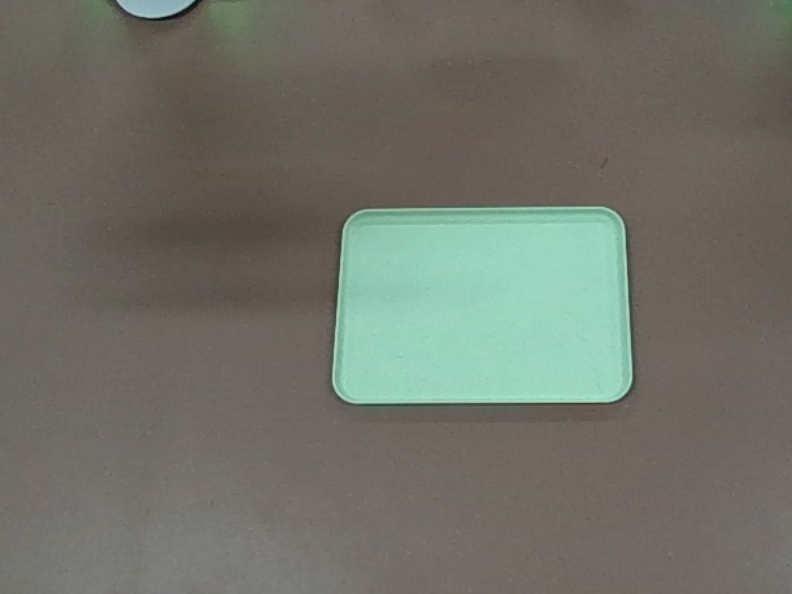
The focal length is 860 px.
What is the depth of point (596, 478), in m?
1.049
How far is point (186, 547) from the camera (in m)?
1.031
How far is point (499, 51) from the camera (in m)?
1.260
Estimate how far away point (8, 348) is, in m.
1.124
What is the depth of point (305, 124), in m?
1.236
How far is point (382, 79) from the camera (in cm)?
125.9
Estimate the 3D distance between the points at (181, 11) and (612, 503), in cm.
95.8
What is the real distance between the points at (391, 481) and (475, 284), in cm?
27.7
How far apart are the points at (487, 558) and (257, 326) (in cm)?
42.1
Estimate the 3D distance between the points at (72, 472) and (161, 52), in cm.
61.9
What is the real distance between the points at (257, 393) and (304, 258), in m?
0.192
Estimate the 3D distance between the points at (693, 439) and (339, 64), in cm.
73.7
